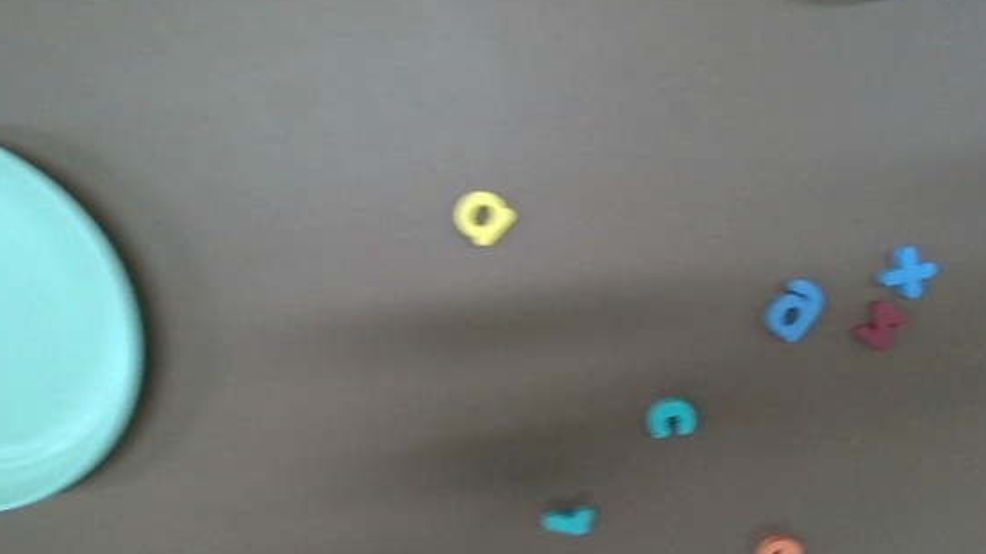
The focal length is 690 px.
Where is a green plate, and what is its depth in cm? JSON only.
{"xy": [32, 319], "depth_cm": 35.9}
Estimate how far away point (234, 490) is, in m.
0.398
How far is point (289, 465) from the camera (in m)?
0.397
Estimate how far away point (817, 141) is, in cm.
37.3
